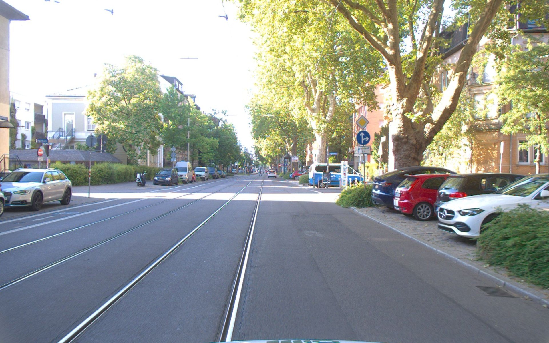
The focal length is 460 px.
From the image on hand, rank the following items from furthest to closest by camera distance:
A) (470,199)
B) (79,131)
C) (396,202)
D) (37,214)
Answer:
1. (79,131)
2. (37,214)
3. (396,202)
4. (470,199)

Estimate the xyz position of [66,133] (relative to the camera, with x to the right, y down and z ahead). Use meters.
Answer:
(-26.49, -4.26, 57.66)

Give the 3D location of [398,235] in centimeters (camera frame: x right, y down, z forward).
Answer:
(296, 159, 1147)

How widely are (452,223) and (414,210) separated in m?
4.49

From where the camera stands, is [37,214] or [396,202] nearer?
[396,202]

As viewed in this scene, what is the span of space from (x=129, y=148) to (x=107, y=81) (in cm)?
760

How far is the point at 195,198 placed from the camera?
24.3 metres

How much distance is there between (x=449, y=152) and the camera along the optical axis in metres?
38.1

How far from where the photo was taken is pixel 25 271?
699cm

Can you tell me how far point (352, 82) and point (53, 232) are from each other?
4595 cm

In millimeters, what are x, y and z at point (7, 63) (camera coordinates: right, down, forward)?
(-15677, -5782, 26661)

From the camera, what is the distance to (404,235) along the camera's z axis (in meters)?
11.5

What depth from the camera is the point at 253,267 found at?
7.29 meters

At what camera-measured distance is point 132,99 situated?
5145cm

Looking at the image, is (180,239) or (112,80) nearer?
(180,239)

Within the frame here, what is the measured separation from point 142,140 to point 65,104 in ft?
49.2

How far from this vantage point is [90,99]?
175 ft

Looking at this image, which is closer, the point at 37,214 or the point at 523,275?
the point at 523,275

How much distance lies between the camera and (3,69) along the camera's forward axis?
2621cm

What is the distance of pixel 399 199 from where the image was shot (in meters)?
15.0

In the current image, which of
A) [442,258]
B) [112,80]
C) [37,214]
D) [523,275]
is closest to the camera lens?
[523,275]

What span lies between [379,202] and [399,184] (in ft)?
4.54

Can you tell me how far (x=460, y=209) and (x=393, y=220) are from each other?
4.62 meters
